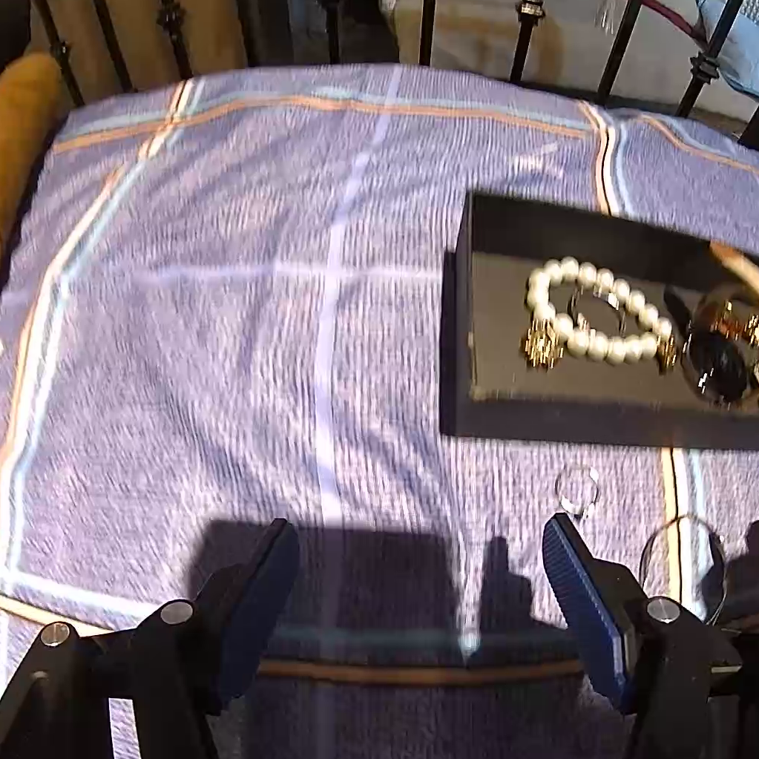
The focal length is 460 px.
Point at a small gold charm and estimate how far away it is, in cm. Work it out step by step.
Pixel: (540, 346)
Opposite edges: (532, 323), (550, 368)
Size in pixels = √((550 - 532)² + (368 - 323)²) = 48 px
Actual size ≈ 2.1 cm
Depth = focal length · actual size / size in pixels = 460 · 2.1 / 48 = 20.1 cm
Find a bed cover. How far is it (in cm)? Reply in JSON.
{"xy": [210, 353], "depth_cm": 17.4}
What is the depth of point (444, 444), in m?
0.17
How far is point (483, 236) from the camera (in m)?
0.20
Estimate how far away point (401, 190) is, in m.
0.22
